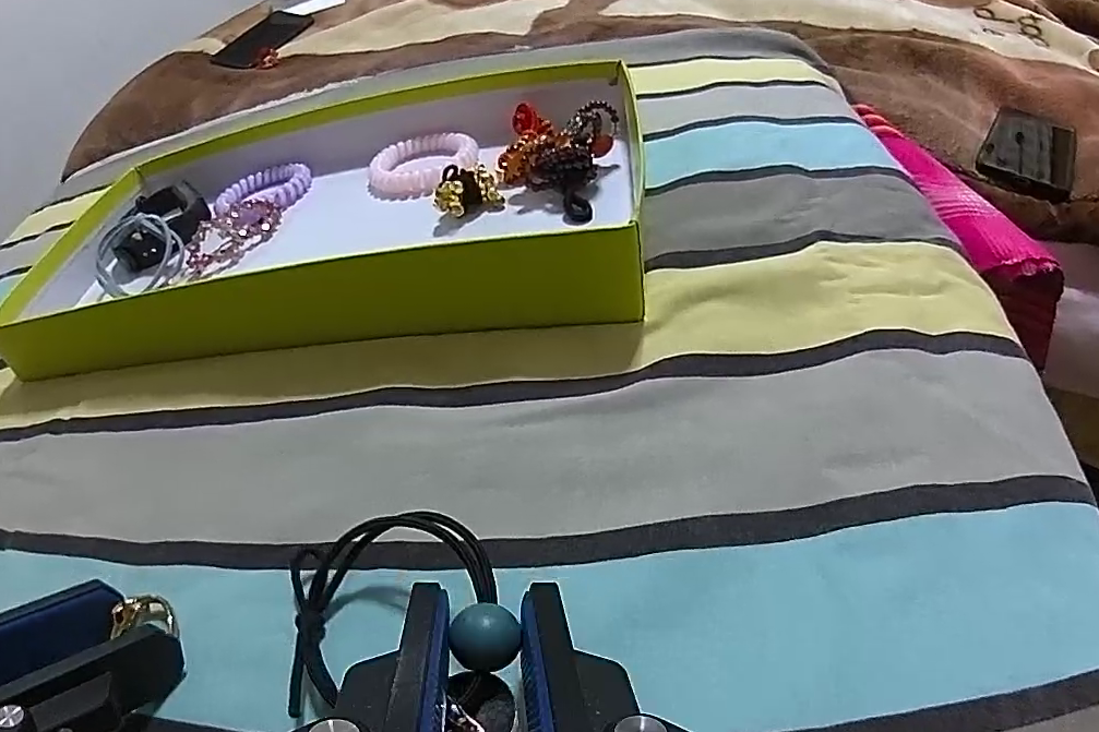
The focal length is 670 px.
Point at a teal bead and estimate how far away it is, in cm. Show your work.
Pixel: (485, 632)
Edge pixels: (484, 602), (484, 672)
Size in pixels = 672 − 602 = 70 px
True size ≈ 1.3 cm
Distance = focal length × true size / size in pixels = 670 × 1.3 / 70 = 12.4 cm
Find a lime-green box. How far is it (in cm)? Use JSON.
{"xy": [351, 263], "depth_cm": 18.9}
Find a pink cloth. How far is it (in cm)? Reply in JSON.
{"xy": [1013, 263], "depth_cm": 28.7}
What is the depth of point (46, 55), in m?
1.160
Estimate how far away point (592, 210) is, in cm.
23.0
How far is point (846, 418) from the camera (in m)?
0.150
